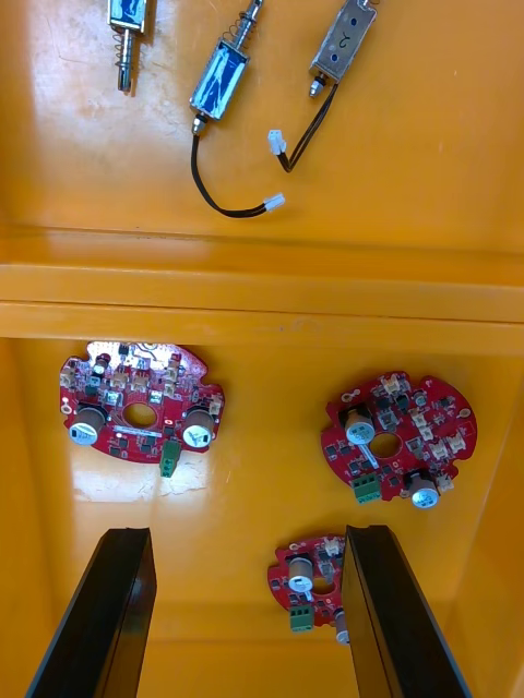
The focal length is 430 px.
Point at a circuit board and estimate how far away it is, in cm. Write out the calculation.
Position in the image: (431, 425)
Endpoints: (322, 445), (476, 425)
Span in pixels = sqrt((476 - 322)**2 + (445 - 425)**2) = 155 px
Real span ~ 9.1 cm
Depth = focal length * real span / span in pixels = 430 * 9.1 / 155 = 25.2 cm
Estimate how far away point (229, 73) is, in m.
0.187
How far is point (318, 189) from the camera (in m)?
0.216
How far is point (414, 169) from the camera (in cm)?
21.5
